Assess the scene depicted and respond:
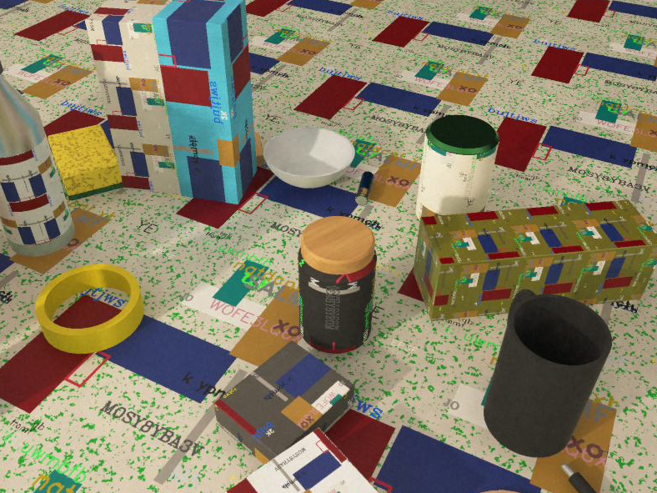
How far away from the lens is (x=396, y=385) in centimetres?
55.3

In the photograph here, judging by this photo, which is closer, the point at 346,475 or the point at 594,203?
the point at 346,475

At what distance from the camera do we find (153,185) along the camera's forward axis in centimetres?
75.3

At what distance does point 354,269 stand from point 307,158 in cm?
32.4

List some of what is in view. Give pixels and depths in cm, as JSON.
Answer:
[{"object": "sponge", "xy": [85, 162], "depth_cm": 74.2}, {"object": "box", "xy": [534, 257], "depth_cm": 57.4}, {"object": "jar", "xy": [336, 284], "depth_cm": 51.6}, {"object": "plug", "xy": [579, 483], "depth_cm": 47.7}]

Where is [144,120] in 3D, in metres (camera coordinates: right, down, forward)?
(-0.196, -0.134, 0.697)

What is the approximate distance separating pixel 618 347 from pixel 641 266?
7.9 centimetres

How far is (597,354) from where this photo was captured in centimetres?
47.3

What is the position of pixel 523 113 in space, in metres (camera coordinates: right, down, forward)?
(0.273, -0.187, 0.914)

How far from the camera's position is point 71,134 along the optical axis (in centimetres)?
78.7

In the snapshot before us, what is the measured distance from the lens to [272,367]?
0.529m

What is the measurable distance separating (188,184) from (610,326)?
0.465m

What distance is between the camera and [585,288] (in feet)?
2.008

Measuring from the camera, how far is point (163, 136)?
70.7cm

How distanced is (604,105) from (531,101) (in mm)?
104

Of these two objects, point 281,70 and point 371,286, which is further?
point 281,70

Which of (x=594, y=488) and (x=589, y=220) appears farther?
(x=589, y=220)

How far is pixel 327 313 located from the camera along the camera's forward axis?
0.539 m
